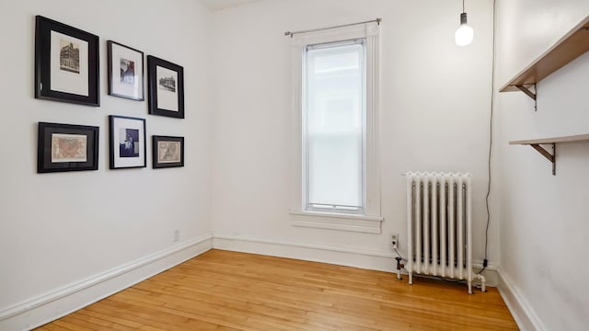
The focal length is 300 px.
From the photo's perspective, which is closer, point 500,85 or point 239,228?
point 500,85

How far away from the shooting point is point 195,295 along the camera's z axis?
2447 mm

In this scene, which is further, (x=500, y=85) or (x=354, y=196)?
(x=354, y=196)

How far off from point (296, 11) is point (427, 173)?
219cm

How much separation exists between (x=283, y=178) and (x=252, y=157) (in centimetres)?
47

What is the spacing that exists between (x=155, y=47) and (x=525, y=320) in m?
3.69

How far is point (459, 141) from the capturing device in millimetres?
2725

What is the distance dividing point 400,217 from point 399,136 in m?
0.79

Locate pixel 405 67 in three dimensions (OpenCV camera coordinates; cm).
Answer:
(106, -94, 287)

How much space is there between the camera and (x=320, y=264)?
10.4 feet

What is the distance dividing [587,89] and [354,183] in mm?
2013

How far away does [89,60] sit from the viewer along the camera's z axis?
2314mm

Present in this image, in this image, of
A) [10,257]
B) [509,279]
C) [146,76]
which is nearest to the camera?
[10,257]

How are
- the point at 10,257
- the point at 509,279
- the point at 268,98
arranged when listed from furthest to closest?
the point at 268,98
the point at 509,279
the point at 10,257

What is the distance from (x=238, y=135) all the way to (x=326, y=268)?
1.80 meters

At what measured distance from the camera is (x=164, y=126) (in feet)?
10.1

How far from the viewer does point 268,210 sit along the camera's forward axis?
3465 mm

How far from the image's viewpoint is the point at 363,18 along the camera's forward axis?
2998 mm

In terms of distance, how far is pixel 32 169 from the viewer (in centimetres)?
200

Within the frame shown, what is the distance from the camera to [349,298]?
2406mm

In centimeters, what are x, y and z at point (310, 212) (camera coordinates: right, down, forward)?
(17, 51, 325)

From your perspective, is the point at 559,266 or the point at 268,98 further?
the point at 268,98

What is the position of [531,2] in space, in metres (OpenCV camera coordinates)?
(1.47, -1.01, 1.86)
